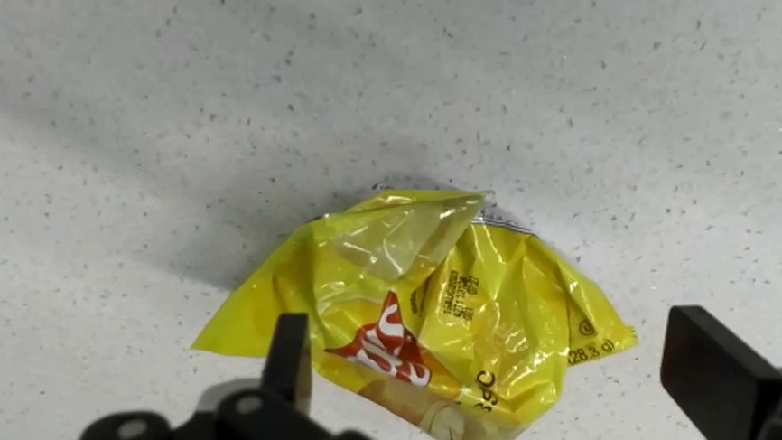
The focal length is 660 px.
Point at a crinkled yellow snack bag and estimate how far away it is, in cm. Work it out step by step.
Pixel: (455, 315)
Edge pixels: (389, 410), (472, 192)
Span in pixels = √((472 − 389)² + (410 − 192)²) = 233 px
Real span ≈ 9.6 cm
Depth = focal length × real span / span in pixels = 660 × 9.6 / 233 = 27.2 cm
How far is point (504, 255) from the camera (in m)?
0.255
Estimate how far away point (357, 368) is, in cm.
25.9
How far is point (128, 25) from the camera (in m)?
0.229
